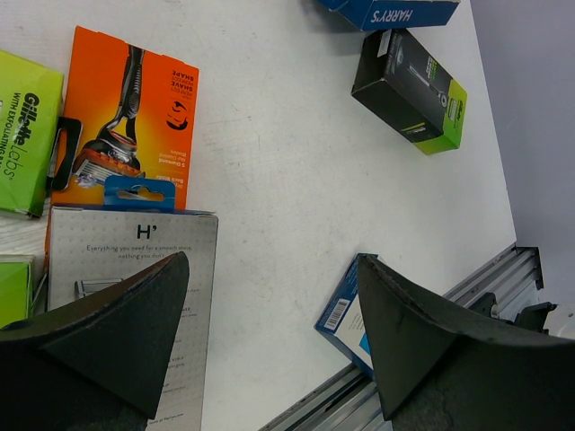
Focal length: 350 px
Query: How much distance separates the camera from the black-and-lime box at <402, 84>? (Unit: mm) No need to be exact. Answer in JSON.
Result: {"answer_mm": 445}
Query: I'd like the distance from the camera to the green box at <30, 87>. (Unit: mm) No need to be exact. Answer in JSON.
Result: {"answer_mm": 224}
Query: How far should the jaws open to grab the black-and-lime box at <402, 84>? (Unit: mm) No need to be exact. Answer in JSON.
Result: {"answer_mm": 112}
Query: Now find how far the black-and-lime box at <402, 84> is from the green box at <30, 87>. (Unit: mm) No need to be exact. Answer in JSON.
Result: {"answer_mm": 391}
